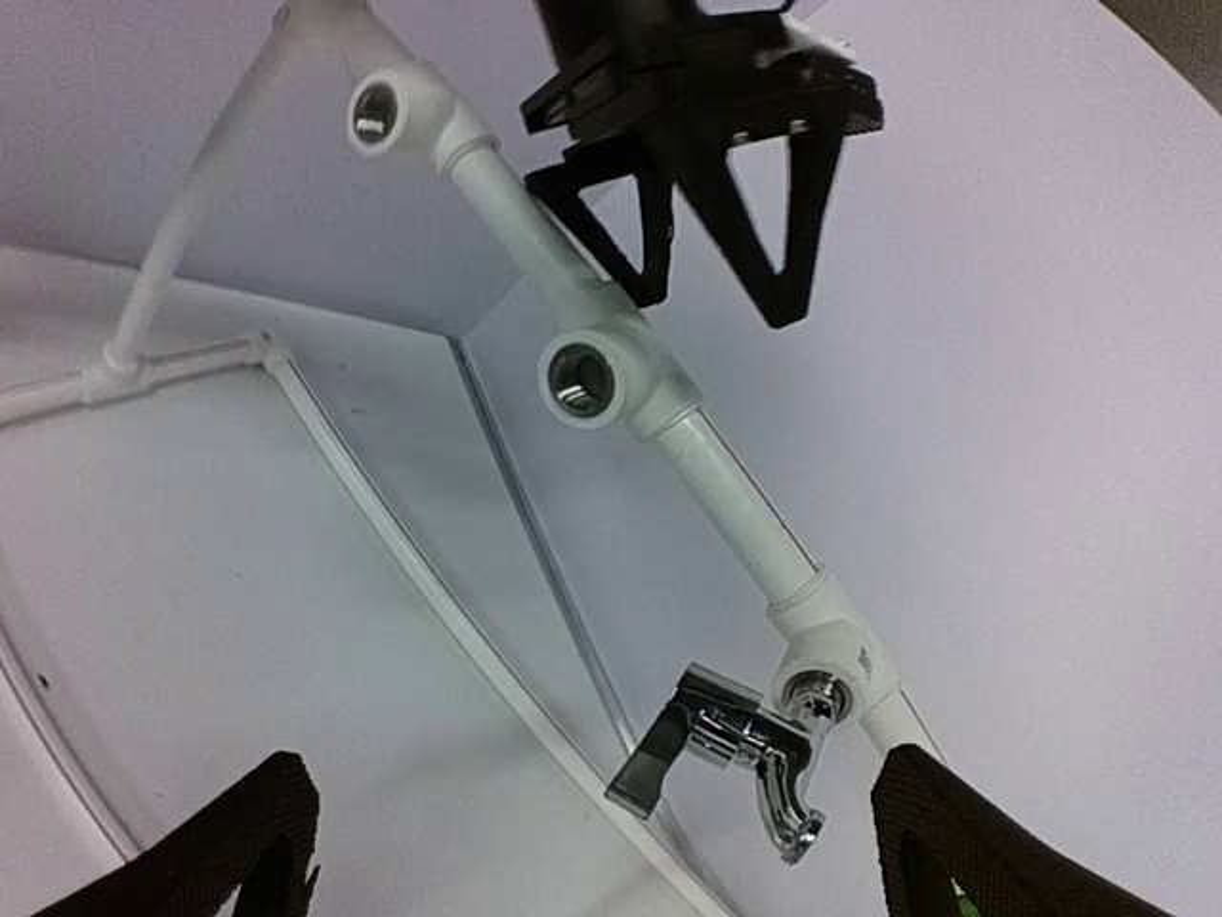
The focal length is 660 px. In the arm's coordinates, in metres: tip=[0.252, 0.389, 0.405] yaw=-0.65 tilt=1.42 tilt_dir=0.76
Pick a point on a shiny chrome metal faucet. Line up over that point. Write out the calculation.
Shiny chrome metal faucet: at (736, 746)
Spot straight below the gripper: (136, 901)
Offset right in the picture: about 0.095 m
Offset up in the picture: about 0.051 m
Picture right, in the arm's axes = (cos(yaw), sin(yaw)) = (cos(-0.65), sin(-0.65)) = (0.796, -0.605)
Picture up, in the arm's axes = (-sin(yaw), cos(yaw)) = (0.605, 0.796)
Move = offset right * picture right + offset up * picture up = 0.095 * (0.796, -0.605) + 0.051 * (0.605, 0.796) = (0.106, -0.017) m
Target = tip + move = (0.252, 0.389) + (0.106, -0.017) = (0.358, 0.372) m
Length of the move = sqrt(0.106^2 + (-0.017)^2) = 0.107 m
Lined up before moving (within 0.02 m)? 0.107 >= 0.02, so no
